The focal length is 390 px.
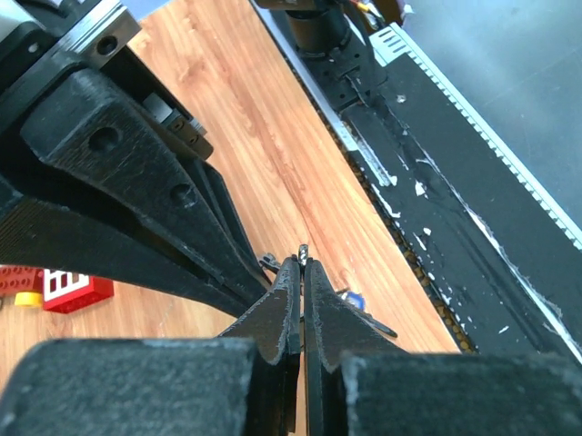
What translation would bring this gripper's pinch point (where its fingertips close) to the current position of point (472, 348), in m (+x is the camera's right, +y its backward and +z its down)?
(0.148, -0.173, 0.091)

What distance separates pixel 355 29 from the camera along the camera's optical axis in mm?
474

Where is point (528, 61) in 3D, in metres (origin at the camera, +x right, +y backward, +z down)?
(0.244, -0.391, -0.161)

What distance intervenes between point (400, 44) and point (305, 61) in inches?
4.44

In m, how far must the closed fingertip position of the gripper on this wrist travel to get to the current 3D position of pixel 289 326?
0.062

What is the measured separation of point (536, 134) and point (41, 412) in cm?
42.6

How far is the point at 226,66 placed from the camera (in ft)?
1.691

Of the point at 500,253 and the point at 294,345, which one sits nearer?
the point at 294,345

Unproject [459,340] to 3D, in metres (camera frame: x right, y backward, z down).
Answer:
(0.146, -0.333, 0.106)

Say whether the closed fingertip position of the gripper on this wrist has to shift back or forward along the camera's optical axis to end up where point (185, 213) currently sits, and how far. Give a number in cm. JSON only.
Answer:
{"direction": "back", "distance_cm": 2.1}

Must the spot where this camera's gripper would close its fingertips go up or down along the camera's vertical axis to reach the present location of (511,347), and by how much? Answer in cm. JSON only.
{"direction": "down", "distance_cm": 8.6}

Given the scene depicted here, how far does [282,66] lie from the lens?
19.20 inches

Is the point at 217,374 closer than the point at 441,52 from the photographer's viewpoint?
Yes

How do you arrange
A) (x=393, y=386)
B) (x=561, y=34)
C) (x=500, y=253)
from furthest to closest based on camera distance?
(x=561, y=34), (x=500, y=253), (x=393, y=386)

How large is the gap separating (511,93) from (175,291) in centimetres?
38.9

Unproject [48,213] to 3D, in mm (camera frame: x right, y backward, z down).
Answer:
(-60, -99, -1)

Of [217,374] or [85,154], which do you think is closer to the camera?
[217,374]

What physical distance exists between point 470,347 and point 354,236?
0.463ft

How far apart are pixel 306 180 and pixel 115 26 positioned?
325 mm

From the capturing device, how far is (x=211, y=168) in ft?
0.596

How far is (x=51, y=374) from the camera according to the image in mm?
33

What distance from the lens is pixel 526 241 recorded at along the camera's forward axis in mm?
330

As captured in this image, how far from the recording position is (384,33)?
46.0cm

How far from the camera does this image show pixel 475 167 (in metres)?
0.367

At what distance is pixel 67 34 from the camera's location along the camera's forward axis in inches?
3.91

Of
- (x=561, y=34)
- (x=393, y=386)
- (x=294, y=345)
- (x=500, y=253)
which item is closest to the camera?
(x=393, y=386)

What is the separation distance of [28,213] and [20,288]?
1.418 ft
